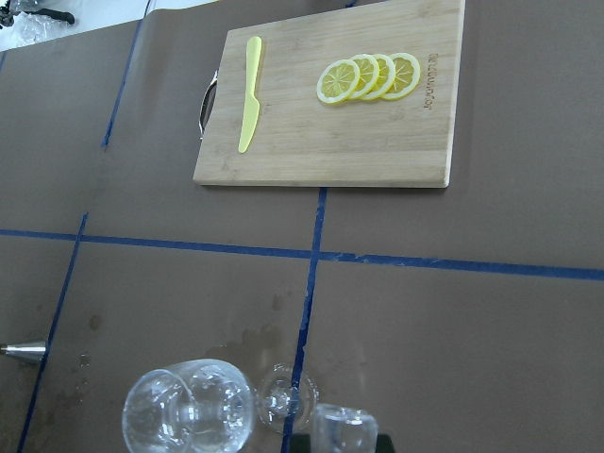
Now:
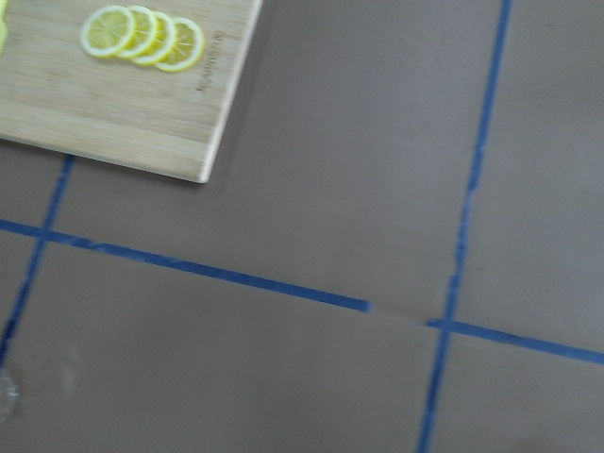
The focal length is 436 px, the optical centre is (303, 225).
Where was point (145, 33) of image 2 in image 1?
[370, 73]
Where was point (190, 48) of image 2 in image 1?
[410, 75]
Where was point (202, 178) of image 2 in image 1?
[446, 182]
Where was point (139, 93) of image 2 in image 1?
[373, 123]
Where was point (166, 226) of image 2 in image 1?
[419, 230]
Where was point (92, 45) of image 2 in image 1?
[327, 96]
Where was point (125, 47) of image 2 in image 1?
[355, 89]
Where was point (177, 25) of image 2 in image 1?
[395, 60]
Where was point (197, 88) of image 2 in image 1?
[424, 106]
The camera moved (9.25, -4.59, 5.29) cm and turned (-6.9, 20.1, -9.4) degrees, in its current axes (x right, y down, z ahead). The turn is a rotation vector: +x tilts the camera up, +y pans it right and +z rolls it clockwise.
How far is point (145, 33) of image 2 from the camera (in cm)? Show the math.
Same point in image 1: (370, 73)
Lens distortion: small
Corrected for the turn = (370, 73) rotated by (6.9, -20.1, 9.4) degrees = (245, 12)
Shift in x = 245 - 145 = 100 px
Pixels from centre = 245 - 303 = -58 px
Depth = (focal length * move right - pixels from centre * move ahead) / shift = (436 * 9.25 - (-58) * 5.29) / 100 = (4033 - (-306.82)) / 100 = 4339.82 / 100 = 43.4 cm
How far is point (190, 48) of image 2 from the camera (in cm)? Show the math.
Same point in image 1: (410, 75)
Lens distortion: small
Corrected for the turn = (410, 75) rotated by (6.9, -20.1, 9.4) degrees = (284, 27)
Shift in x = 284 - 190 = 94 px
Pixels from centre = 284 - 303 = -19 px
Depth = (focal length * move right - pixels from centre * move ahead) / shift = (436 * 9.25 - (-19) * 5.29) / 94 = (4033 - (-100.51)) / 94 = 4133.51 / 94 = 44.0 cm
